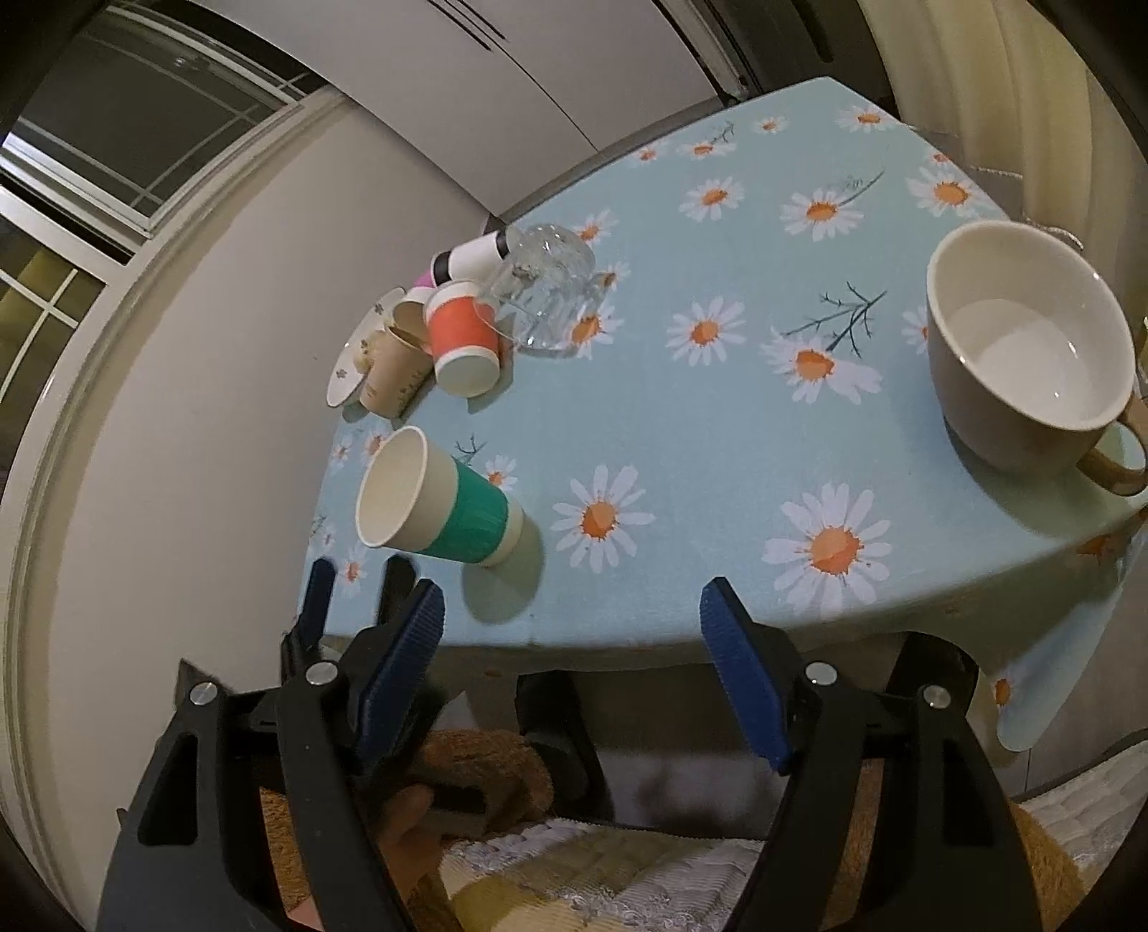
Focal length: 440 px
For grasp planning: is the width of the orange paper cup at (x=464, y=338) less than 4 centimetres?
no

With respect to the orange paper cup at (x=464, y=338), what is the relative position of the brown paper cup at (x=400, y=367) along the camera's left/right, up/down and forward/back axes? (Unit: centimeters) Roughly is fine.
9 left; 0 down; 8 forward

